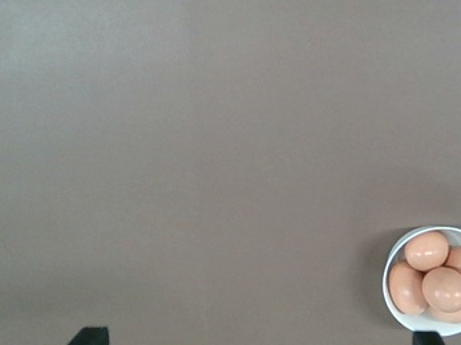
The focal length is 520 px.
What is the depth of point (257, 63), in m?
0.537
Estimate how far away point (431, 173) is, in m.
0.550
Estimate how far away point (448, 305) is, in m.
0.499
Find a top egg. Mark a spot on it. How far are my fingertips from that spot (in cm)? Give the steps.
Where the fingertips would meet: at (265, 341), depth ~ 16.4 cm
Top egg: at (427, 251), depth ~ 51.7 cm
Ahead = object depth - fingertip depth = 51.7 - 16.4 = 35.3 cm
Right of the fingertips ~ 13.9 cm
Down from the fingertips ~ 3.8 cm
Distance = sqrt(ahead**2 + right**2 + down**2) = sqrt(35.3**2 + 13.9**2 + 3.8**2) = 38.1 cm
